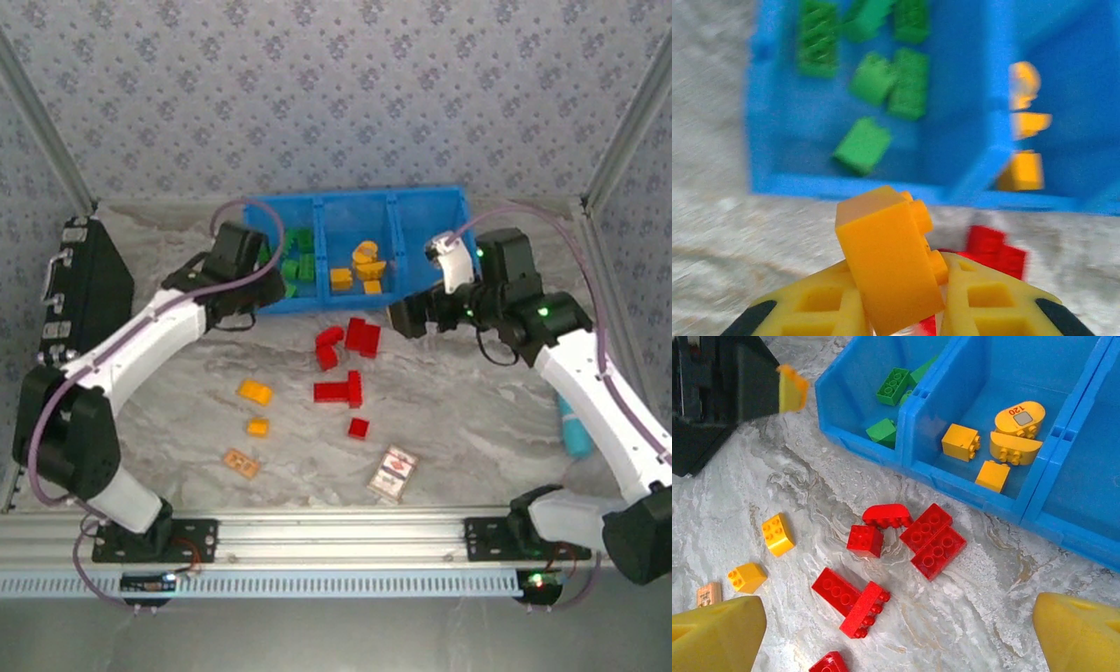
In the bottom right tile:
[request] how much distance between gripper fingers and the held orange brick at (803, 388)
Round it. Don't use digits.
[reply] Twenty-six centimetres
